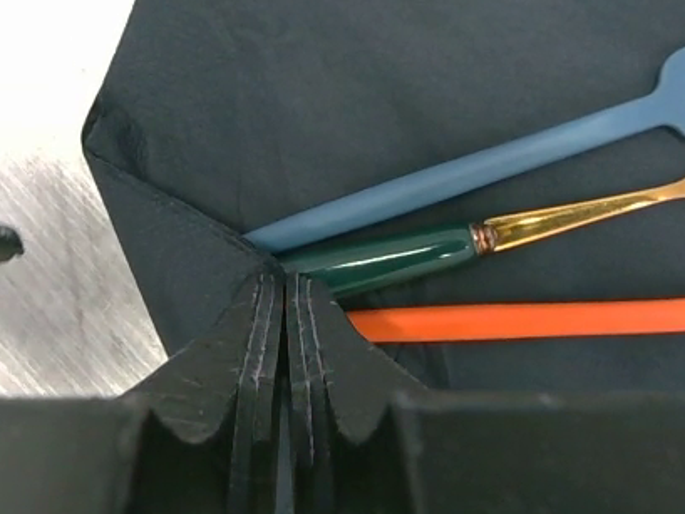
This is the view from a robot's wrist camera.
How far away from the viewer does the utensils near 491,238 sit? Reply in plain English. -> By my estimate, the utensils near 491,238 are 16 centimetres from the camera.
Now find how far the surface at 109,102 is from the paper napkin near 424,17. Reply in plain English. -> Between the paper napkin near 424,17 and the surface at 109,102, the distance is 9 centimetres.
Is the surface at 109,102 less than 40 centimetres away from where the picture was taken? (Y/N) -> Y
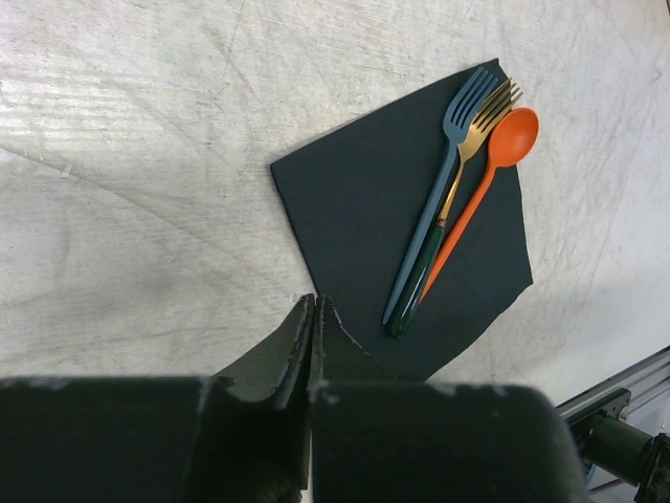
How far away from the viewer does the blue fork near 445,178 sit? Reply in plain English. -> By my estimate, the blue fork near 445,178 is 28 centimetres from the camera.
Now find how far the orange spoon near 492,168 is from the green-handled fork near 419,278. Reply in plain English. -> Between the green-handled fork near 419,278 and the orange spoon near 492,168, the distance is 10 centimetres.
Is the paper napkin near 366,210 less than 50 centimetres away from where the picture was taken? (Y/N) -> Y
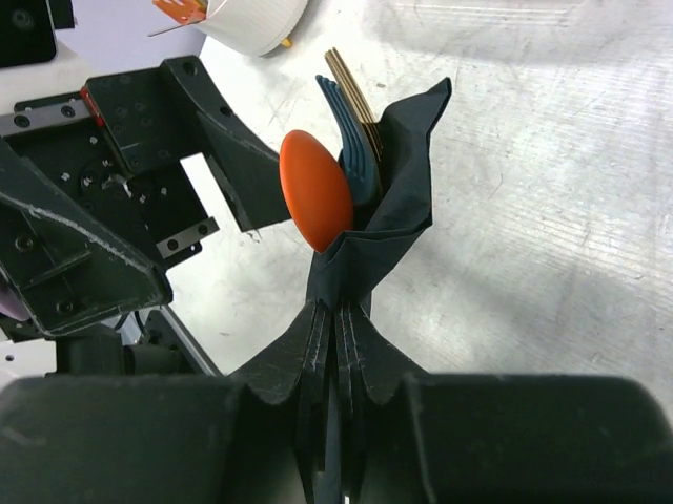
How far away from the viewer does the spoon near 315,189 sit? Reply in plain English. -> By my estimate, the spoon near 315,189 is 13 centimetres from the camera.
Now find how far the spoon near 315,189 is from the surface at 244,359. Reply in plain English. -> Between the surface at 244,359 and the spoon near 315,189, the distance is 36 centimetres.
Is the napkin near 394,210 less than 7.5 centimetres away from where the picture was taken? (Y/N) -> N
